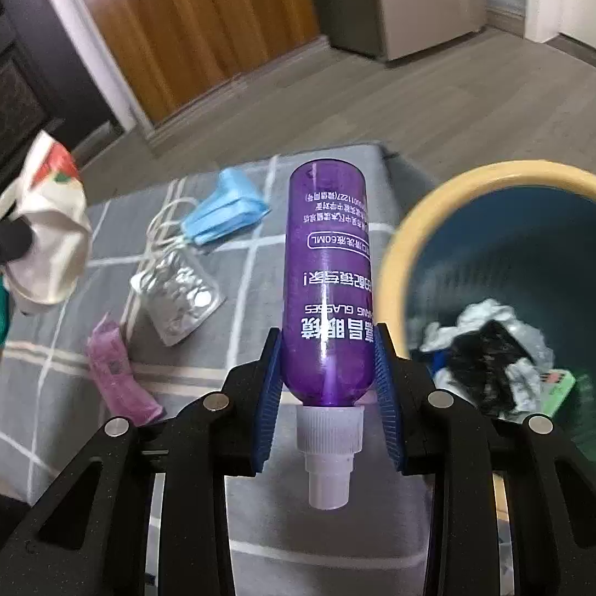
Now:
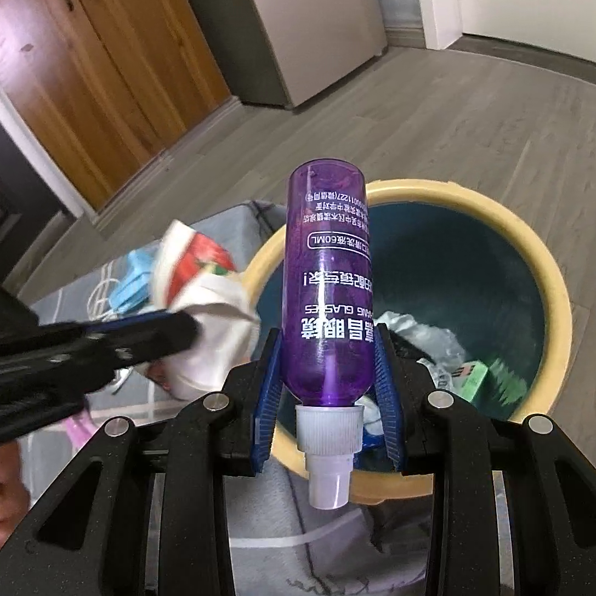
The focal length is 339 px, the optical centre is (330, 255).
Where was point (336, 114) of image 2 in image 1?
[432, 78]
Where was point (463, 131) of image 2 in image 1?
[560, 130]
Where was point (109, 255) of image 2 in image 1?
[159, 175]
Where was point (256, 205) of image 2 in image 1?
[381, 147]
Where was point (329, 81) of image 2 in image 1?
[426, 44]
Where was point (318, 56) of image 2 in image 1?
[421, 17]
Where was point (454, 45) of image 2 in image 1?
[551, 42]
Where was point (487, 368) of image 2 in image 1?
[575, 379]
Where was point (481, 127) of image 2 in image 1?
[576, 131]
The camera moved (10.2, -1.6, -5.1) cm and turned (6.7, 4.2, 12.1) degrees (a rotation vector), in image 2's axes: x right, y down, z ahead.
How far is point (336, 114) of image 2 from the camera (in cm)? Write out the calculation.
In image 1: (432, 78)
Lens distortion: too large to triangulate
Depth ≈ 92.5 cm
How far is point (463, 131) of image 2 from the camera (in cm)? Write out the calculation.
In image 1: (560, 130)
Lens distortion: too large to triangulate
Depth ≈ 74.7 cm
